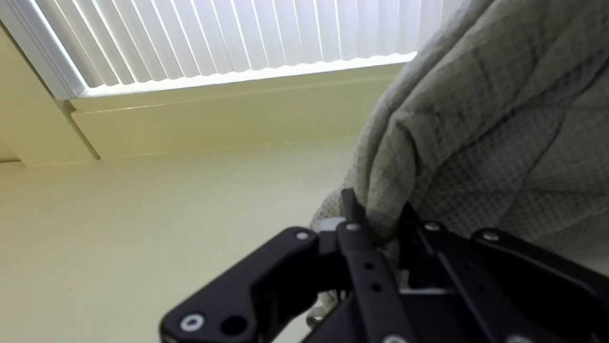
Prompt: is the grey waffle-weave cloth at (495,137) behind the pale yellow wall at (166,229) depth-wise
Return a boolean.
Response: false

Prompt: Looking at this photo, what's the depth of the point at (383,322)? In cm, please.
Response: around 7.4 centimeters

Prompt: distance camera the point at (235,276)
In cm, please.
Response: around 9.8 centimeters

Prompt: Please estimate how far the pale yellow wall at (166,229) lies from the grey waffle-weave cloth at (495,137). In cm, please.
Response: around 33.5 centimeters

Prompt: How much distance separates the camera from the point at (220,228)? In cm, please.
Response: around 36.4 centimeters

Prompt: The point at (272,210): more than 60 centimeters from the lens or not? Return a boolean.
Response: false

